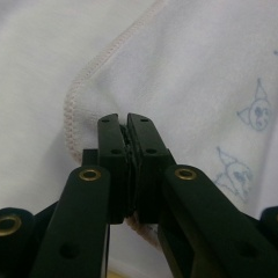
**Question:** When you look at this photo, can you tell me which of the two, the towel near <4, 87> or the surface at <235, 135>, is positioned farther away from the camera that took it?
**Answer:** The towel near <4, 87>

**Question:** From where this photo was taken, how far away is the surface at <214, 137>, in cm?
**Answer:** About 15.4 cm

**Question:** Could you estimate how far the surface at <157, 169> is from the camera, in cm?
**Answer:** About 8.3 cm

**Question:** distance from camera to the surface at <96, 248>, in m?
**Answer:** About 0.050 m

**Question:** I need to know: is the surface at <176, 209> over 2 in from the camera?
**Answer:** Yes

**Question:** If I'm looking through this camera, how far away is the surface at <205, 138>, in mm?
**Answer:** About 150 mm

